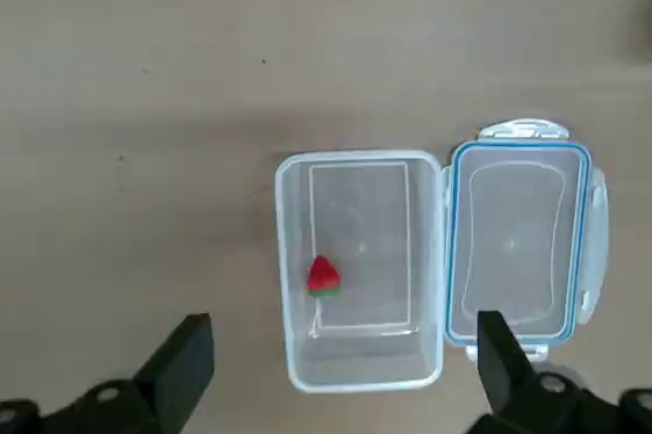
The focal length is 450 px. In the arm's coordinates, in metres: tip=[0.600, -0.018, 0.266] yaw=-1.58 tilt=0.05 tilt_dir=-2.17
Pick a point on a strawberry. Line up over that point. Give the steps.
Strawberry: pixel (324, 276)
Spot straight below the gripper: (353, 177)
Error right in the picture ≈ -0.028 m
Error up in the picture ≈ -0.090 m
Picture right, in the arm's axes = (cos(yaw), sin(yaw)) = (cos(-1.58), sin(-1.58)) = (-0.009, -1.000)
Picture up, in the arm's axes = (-sin(yaw), cos(yaw)) = (1.000, -0.009)
Move = error right × picture right + error up × picture up = -0.028 × (-0.009, -1.000) + (-0.090) × (1.000, -0.009) = (-0.090, 0.029) m
Target = tip + move = (0.600, -0.018) + (-0.090, 0.029) = (0.510, 0.011) m
Length of the move = √((-0.090)² + 0.029²) = 0.095 m
Already lined up (within 0.02 m)? 0.095 ≥ 0.02, so no
